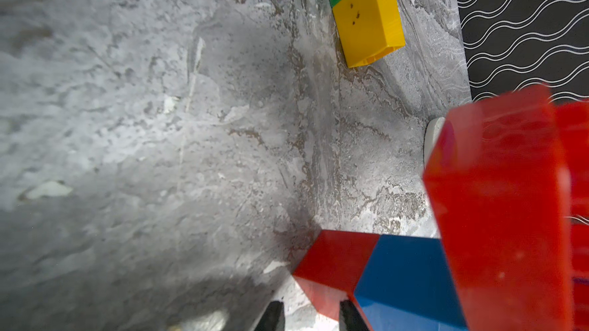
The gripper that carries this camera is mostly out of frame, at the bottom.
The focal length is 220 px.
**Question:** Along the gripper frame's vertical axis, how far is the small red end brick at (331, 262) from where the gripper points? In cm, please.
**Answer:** up: 0.8 cm

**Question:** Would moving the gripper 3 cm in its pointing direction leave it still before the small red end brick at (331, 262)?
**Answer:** no

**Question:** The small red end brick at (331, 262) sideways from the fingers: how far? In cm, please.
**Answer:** right: 0.9 cm

